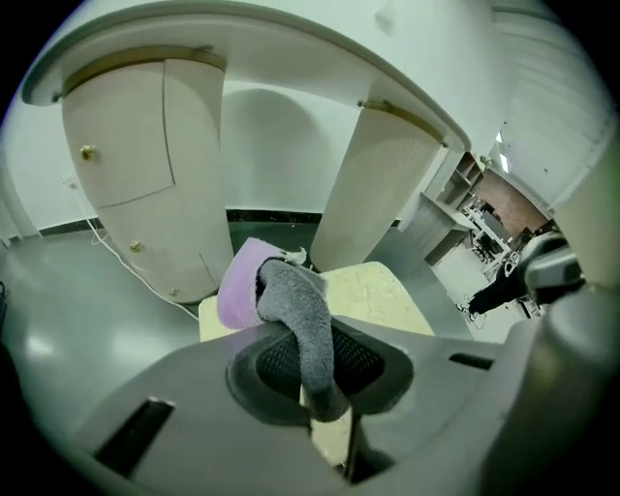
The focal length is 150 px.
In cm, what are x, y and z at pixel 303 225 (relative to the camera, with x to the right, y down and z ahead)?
(-6.8, -15.5, 103.3)

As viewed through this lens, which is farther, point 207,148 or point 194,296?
point 194,296

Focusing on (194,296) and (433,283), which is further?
(433,283)

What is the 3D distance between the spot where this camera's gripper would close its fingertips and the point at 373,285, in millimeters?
166

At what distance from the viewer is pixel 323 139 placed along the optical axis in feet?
2.154

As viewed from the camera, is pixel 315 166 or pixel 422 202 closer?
pixel 315 166

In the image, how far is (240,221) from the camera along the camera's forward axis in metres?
0.862

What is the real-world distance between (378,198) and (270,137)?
0.568 m

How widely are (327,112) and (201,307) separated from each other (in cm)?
86.3

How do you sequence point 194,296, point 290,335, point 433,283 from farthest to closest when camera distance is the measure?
point 433,283 → point 194,296 → point 290,335

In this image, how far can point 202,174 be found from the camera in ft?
0.898

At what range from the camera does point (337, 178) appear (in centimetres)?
51.8

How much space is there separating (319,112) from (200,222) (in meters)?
0.700

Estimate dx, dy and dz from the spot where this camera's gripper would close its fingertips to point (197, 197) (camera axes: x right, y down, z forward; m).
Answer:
(-0.284, -0.172, 0.174)

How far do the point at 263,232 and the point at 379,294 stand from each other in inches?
30.94

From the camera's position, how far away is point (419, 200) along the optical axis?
47.87 inches

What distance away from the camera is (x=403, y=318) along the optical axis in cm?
20.8

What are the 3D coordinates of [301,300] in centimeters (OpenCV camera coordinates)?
(-0.7, 3.4, 8.8)

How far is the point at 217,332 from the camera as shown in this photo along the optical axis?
0.136m

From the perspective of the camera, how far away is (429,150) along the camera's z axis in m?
0.304

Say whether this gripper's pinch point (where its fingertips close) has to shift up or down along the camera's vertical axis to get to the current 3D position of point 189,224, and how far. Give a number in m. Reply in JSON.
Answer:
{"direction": "up", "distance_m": 0.109}

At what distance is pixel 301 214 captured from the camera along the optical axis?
0.986 meters

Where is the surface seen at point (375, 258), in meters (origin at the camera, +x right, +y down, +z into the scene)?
(0.449, 0.082, 1.008)

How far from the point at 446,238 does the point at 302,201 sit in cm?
176.5

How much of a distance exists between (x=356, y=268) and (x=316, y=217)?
81.9 centimetres

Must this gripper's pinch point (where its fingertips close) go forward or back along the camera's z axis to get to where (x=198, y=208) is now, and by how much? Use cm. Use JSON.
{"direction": "forward", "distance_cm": 19.2}

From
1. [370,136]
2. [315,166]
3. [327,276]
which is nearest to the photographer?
[327,276]
